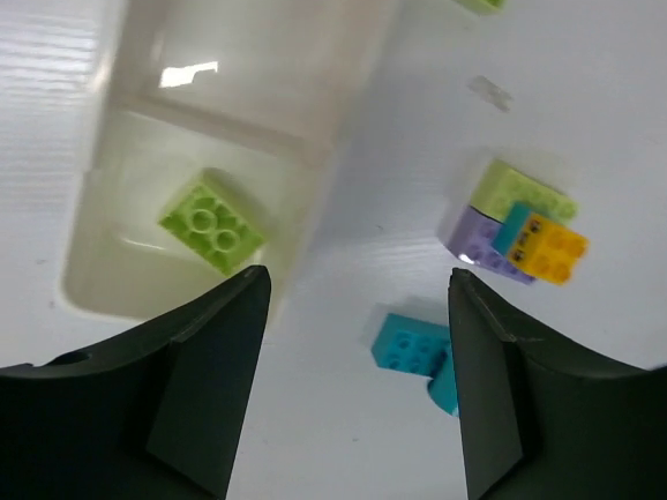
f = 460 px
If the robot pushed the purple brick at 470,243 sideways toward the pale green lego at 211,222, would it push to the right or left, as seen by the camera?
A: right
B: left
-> B
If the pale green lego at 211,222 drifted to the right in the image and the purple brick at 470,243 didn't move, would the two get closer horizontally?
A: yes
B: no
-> A
